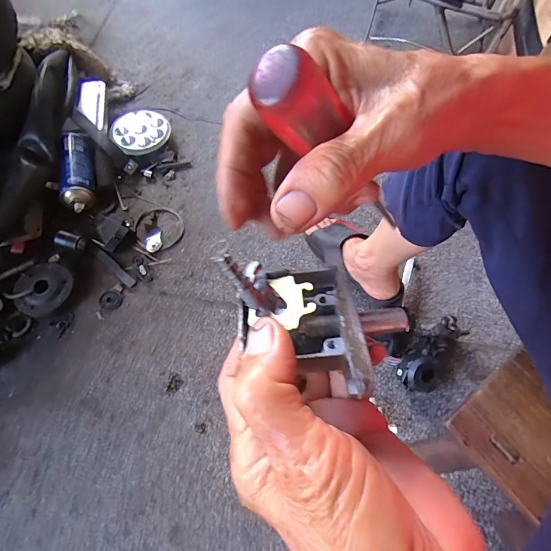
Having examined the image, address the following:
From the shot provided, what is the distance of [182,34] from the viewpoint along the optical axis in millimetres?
1069

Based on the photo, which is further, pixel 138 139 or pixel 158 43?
pixel 158 43

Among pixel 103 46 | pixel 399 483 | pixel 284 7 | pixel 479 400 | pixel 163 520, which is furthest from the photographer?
pixel 284 7

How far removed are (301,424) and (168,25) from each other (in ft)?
4.262

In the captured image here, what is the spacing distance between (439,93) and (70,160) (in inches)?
31.62

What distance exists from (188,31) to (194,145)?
458 millimetres

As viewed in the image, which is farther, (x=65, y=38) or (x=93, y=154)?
(x=65, y=38)

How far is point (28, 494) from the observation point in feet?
1.844

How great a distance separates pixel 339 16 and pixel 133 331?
117.9cm

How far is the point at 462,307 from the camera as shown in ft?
2.272

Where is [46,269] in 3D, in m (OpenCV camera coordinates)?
(-0.436, -0.012, 0.695)

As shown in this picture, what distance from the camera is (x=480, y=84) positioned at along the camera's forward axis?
0.509ft

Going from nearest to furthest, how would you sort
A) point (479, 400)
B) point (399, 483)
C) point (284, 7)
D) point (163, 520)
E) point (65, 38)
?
point (399, 483) < point (479, 400) < point (163, 520) < point (65, 38) < point (284, 7)

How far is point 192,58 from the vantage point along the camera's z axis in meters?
1.018

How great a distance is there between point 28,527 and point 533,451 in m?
0.699

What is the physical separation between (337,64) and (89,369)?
0.655m

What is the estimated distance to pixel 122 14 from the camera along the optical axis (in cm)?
112.1

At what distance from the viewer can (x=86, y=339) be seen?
2.183 feet

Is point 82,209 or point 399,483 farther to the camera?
point 82,209

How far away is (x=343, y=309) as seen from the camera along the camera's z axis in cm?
15.1

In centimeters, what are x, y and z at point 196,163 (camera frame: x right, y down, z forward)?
(-18.4, -26.2, 85.2)

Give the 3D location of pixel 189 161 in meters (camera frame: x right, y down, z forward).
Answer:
(-0.201, -0.266, 0.852)

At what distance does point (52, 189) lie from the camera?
30.35 inches
